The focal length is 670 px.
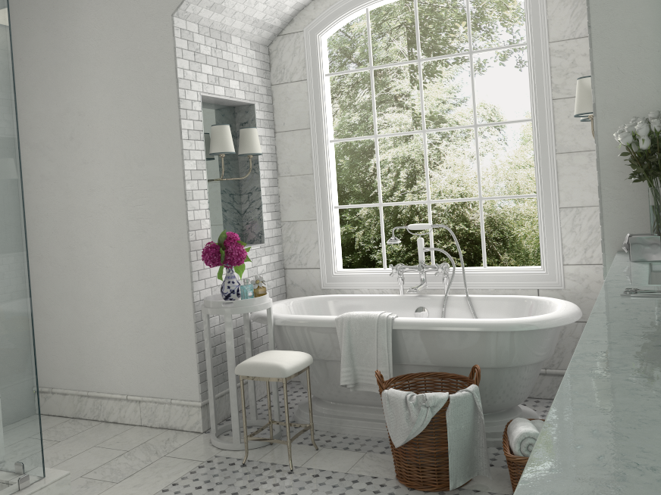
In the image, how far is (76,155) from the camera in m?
4.75

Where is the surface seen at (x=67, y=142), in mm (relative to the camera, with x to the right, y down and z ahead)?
(-1894, -754, 4771)

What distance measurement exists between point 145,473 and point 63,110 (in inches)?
101

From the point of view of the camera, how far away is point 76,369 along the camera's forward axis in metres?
4.94

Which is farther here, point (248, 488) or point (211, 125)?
point (211, 125)

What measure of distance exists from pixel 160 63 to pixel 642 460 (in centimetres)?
405

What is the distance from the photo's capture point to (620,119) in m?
3.21

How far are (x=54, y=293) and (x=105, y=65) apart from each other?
172 centimetres

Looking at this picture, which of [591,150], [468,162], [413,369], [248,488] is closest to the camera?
[248,488]

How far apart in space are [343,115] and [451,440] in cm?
795

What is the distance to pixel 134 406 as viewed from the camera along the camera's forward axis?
473cm

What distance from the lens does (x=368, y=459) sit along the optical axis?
3.89 m

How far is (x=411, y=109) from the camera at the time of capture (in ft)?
33.3

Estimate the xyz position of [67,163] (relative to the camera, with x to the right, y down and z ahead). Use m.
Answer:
(-1.90, -0.61, 4.79)

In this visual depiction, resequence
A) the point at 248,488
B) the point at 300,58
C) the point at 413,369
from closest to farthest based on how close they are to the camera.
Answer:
the point at 248,488 < the point at 413,369 < the point at 300,58

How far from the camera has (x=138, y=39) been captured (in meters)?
4.41

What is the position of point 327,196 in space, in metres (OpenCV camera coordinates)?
(-0.02, -0.40, 5.26)

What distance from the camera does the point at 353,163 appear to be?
10.7m

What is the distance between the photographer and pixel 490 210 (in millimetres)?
9807

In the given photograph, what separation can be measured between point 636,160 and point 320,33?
2.91 meters

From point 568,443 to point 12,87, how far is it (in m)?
3.16

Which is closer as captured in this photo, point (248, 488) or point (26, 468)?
point (26, 468)

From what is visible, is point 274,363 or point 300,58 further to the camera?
point 300,58
